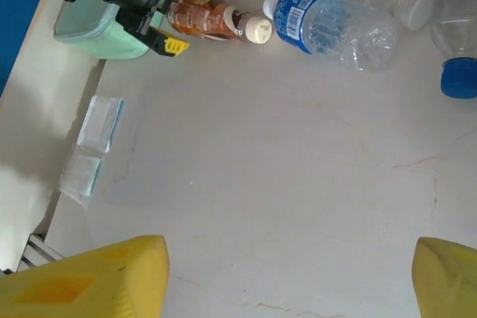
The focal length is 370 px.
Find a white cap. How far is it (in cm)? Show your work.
Location: (259, 27)
Endpoints: (259, 16), (259, 43)
Apparent span = 43 − 16 = 27 px
Actual span ≈ 3.2 cm
Distance from the camera = focal length × actual span ÷ apparent span = 370 × 3.2 ÷ 27 = 43.9 cm
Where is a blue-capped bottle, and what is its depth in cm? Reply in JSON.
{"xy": [470, 25], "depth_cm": 26.6}
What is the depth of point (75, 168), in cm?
65.6
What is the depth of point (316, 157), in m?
0.370
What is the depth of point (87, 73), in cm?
76.5
